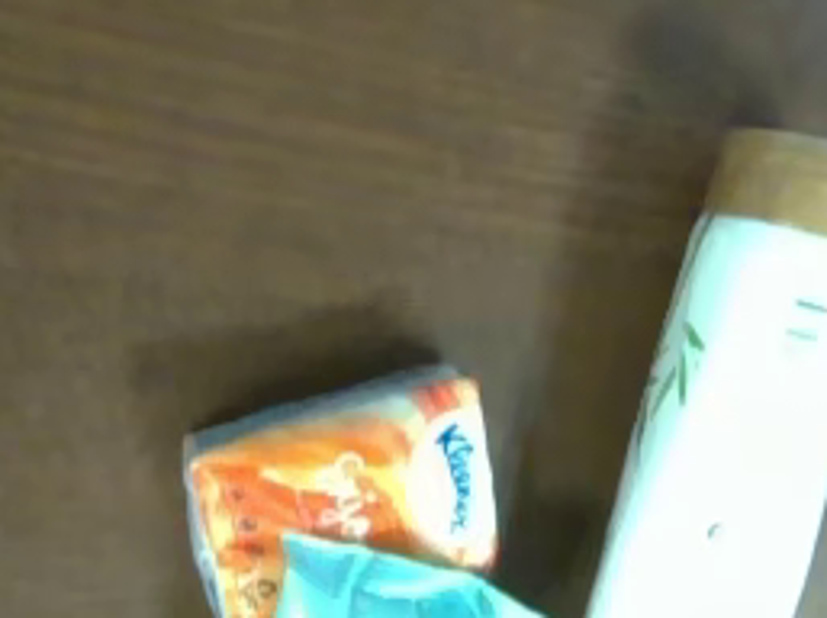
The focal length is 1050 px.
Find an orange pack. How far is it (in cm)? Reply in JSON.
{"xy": [355, 468], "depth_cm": 25.6}
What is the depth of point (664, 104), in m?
0.314
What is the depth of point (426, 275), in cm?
29.1
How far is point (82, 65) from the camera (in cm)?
25.9
